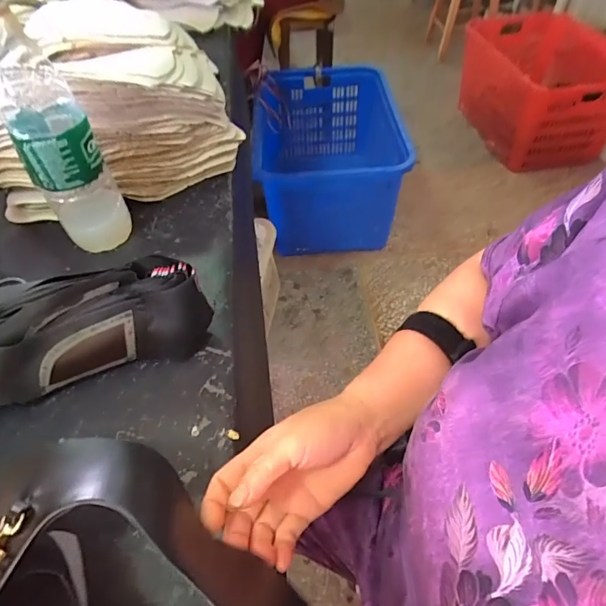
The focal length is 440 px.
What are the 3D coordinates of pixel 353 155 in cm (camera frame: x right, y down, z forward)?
(20.0, -58.8, 176.1)

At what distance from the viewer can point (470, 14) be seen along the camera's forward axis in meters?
2.336

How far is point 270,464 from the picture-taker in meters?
0.261

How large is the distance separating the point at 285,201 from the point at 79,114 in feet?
2.796

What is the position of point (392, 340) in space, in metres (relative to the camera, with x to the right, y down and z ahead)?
(0.068, 0.028, 0.334)

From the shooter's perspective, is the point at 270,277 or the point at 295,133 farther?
the point at 295,133

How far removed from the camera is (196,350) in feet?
1.255

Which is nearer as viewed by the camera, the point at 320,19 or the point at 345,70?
the point at 320,19

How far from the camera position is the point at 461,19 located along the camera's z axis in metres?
2.302

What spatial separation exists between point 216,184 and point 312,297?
2.718ft

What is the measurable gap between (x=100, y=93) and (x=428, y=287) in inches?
43.22

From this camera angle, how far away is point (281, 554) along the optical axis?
269 mm

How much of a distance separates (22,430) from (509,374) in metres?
0.352

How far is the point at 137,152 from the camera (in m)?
0.488

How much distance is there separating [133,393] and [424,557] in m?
0.247

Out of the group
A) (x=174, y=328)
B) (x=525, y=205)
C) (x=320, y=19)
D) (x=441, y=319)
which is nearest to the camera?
(x=441, y=319)

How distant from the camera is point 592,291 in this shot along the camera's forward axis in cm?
19.6

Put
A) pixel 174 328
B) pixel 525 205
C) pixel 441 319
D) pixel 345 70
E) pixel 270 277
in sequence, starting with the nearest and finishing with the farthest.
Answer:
pixel 441 319 < pixel 174 328 < pixel 270 277 < pixel 345 70 < pixel 525 205

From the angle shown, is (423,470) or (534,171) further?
(534,171)

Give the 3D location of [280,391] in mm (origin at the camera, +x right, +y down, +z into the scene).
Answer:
(-60, 229, 1154)

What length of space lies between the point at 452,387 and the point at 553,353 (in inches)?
2.61

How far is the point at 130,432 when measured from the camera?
33.8 centimetres

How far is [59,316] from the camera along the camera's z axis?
1.131 ft
